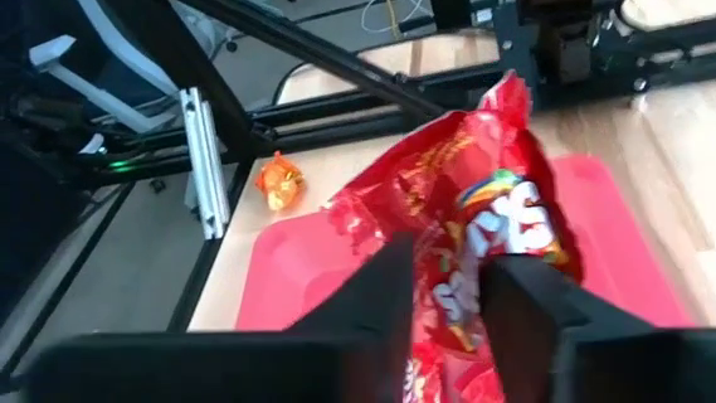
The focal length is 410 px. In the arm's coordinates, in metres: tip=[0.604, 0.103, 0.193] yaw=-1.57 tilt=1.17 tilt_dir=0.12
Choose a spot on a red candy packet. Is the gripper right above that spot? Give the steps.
Red candy packet: pixel (485, 221)
Where the gripper would land: (450, 245)
Gap right in the image ≈ 0.010 m
Gap up in the image ≈ -0.004 m
Image right, in the arm's axes = (cos(yaw), sin(yaw)) = (cos(-1.57), sin(-1.57)) = (0.001, -1.000)
Image up, in the arm's axes = (-sin(yaw), cos(yaw)) = (1.000, 0.001)
Move = gap right × image right + gap up × image up = 0.010 × (0.001, -1.000) + (-0.004) × (1.000, 0.001) = (-0.004, -0.010) m
Goal = tip + move = (0.604, 0.103) + (-0.004, -0.010) = (0.600, 0.093) m
Distance to move = √((-0.004)² + (-0.010)²) = 0.011 m
Lined up (within 0.02 m)? 0.011 < 0.02, so yes
